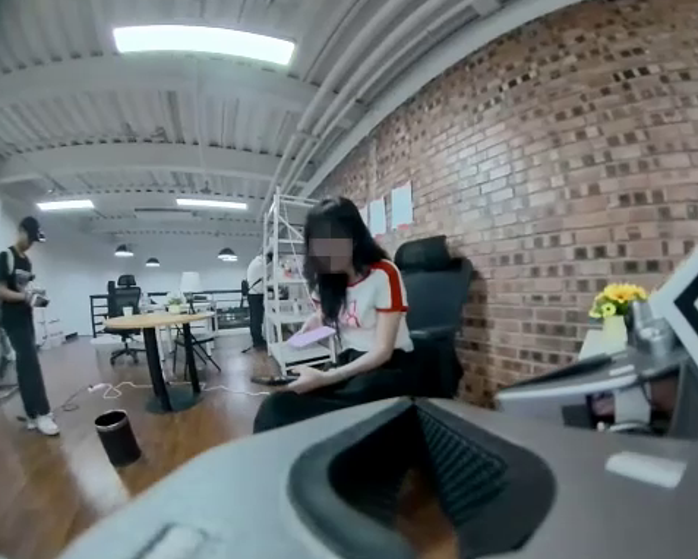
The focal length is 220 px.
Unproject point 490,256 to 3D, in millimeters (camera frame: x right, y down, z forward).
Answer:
(622, -110, 848)

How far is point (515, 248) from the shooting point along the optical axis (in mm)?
743

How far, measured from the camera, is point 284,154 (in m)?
2.488

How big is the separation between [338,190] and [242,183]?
2419 mm

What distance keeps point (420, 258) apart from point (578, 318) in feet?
2.454

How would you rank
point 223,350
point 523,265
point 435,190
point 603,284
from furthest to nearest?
point 223,350
point 435,190
point 523,265
point 603,284

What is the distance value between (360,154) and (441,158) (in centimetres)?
102.5

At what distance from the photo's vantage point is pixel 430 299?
0.992m

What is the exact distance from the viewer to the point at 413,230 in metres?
1.302

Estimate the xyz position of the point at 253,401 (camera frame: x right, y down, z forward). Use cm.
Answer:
(-80.4, 96.1, 164.4)

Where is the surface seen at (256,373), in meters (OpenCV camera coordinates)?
(-1.024, 0.991, 2.275)

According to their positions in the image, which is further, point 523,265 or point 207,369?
point 207,369

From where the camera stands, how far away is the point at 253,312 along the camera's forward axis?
3310 mm

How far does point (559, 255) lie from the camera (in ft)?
1.904

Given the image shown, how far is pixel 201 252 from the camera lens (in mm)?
4280

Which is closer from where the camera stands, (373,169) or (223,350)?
(373,169)

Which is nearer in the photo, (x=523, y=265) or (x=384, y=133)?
(x=523, y=265)

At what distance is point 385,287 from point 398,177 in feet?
3.413

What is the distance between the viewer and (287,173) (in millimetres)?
3043

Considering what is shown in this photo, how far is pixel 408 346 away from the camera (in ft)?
2.474

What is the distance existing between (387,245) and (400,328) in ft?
2.929

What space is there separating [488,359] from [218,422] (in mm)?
1750

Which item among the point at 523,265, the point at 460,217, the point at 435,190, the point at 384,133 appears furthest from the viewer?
the point at 384,133
